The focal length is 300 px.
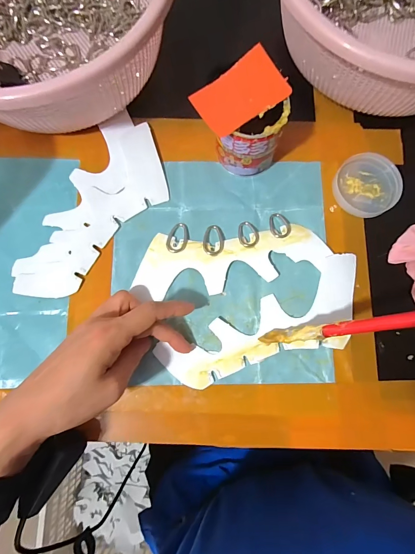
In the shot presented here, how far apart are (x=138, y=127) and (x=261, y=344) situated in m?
0.270

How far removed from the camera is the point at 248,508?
0.262m

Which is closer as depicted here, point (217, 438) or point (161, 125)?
point (217, 438)

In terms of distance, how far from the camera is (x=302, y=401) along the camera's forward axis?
28.2 centimetres

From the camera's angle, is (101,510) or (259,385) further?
(101,510)

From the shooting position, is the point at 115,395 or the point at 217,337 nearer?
the point at 115,395

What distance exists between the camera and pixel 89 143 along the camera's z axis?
13.20 inches

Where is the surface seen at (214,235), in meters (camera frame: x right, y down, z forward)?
(0.008, -0.043, 0.316)

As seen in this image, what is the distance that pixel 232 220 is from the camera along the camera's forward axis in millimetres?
319

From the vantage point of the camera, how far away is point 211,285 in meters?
0.306

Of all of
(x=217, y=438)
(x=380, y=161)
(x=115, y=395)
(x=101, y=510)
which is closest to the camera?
(x=115, y=395)

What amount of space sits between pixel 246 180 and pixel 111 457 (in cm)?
89.5

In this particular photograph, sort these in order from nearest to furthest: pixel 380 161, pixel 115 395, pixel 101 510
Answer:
pixel 115 395, pixel 380 161, pixel 101 510

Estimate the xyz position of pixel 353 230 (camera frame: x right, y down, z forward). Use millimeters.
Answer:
(153, -48, 315)

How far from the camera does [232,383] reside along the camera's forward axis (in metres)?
0.291

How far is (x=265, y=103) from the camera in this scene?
0.262 meters

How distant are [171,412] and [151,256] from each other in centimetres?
15.3

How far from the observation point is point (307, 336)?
0.259 meters

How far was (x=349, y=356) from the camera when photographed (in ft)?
0.955

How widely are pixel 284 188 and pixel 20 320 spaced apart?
12.04 inches

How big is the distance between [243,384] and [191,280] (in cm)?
11.3

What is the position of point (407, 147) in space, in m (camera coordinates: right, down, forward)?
(0.225, -0.146, 0.339)

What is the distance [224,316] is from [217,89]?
207 millimetres
